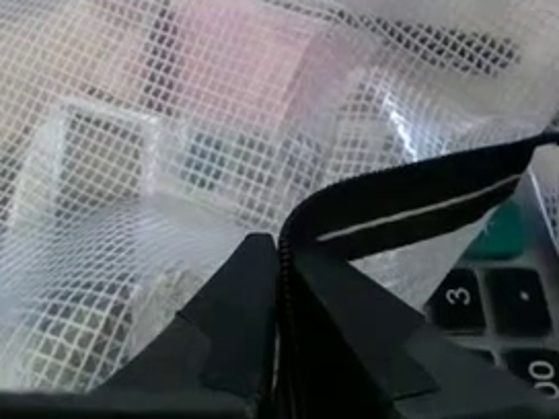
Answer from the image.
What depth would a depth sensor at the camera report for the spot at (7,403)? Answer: 0.035 metres
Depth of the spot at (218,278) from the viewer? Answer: 0.086 metres
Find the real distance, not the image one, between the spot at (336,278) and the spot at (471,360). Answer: 0.023 metres
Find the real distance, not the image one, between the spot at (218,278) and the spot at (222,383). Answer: 0.026 metres
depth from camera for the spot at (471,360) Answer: 0.068 metres
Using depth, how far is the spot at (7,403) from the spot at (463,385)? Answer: 0.043 metres
